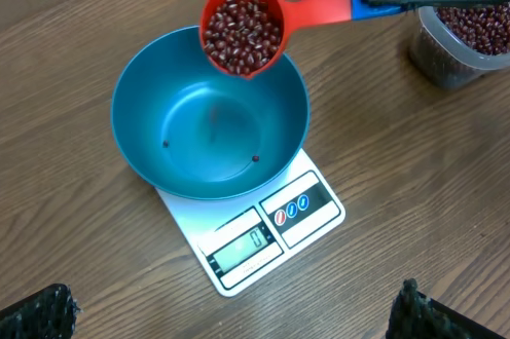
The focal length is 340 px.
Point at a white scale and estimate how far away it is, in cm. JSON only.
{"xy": [250, 230], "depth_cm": 33.1}
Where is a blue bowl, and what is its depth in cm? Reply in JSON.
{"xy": [199, 118], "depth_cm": 34.8}
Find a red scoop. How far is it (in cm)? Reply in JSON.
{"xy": [310, 16], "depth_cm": 21.6}
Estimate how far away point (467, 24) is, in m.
0.385
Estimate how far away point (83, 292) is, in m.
0.328
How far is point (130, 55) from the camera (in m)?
0.420
